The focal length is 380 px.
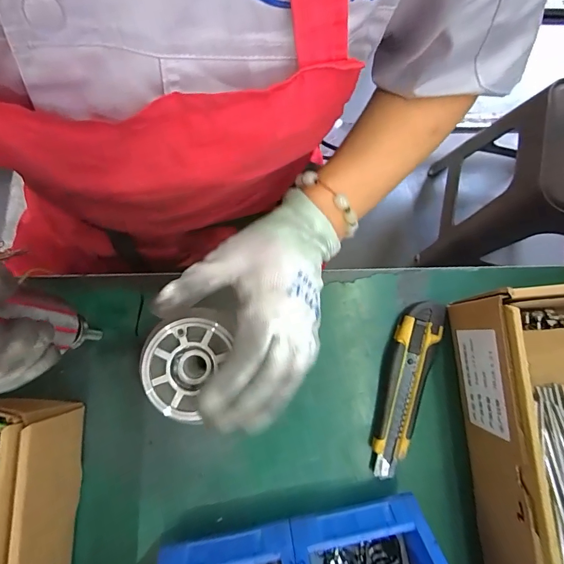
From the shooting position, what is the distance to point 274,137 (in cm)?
21.0

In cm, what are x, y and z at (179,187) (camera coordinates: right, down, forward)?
(-6.7, -6.2, 24.5)

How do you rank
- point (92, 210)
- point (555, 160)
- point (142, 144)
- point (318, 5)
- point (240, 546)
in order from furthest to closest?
point (555, 160), point (240, 546), point (92, 210), point (142, 144), point (318, 5)

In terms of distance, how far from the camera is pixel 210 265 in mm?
257

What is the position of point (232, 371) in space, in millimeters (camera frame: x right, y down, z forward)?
(-29, 53, 225)

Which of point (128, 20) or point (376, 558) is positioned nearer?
point (128, 20)

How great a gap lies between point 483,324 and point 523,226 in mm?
592

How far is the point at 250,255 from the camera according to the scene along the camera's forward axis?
0.833 ft

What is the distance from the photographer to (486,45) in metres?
0.25

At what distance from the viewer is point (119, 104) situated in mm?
192

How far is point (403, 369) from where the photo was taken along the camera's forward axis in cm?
35.3

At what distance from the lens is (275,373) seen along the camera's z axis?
23.6 cm

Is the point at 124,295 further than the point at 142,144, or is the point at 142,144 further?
the point at 124,295

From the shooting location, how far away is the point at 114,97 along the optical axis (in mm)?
190

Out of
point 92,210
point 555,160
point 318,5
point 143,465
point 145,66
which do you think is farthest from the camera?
point 555,160

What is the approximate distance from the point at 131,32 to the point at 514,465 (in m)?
0.36

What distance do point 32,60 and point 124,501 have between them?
1.109ft

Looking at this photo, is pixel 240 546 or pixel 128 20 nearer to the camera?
pixel 128 20

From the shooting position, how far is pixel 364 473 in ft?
1.14

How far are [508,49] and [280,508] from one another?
1.317 feet

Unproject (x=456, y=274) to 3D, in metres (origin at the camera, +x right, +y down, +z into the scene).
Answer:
(0.176, -0.008, 0.385)

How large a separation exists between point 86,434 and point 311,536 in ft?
0.69

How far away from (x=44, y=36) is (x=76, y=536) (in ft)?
1.22
